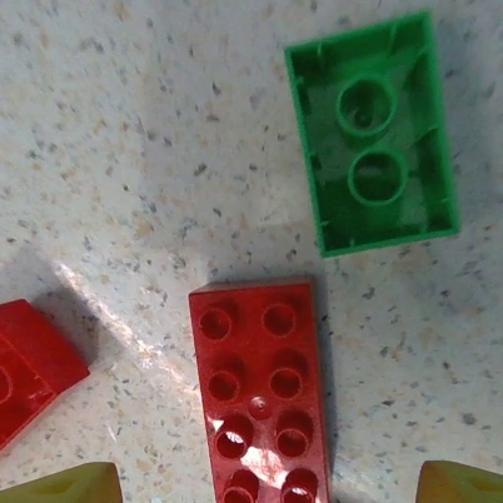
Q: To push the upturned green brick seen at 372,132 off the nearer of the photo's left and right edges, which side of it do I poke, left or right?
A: Left
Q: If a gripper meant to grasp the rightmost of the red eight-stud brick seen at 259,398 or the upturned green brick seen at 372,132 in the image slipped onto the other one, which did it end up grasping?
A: The red eight-stud brick
